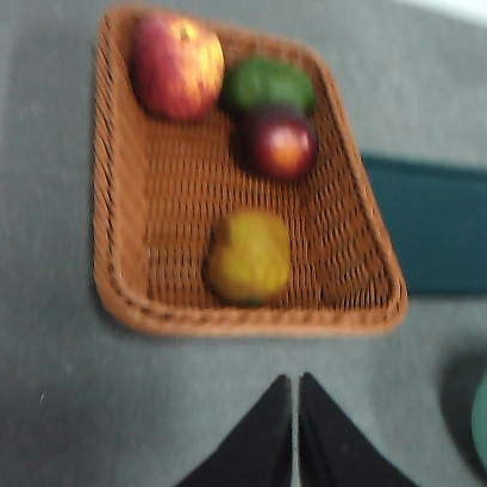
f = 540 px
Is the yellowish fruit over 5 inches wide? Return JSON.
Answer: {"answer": false}
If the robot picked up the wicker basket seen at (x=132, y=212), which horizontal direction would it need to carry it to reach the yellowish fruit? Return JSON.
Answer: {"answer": "right"}
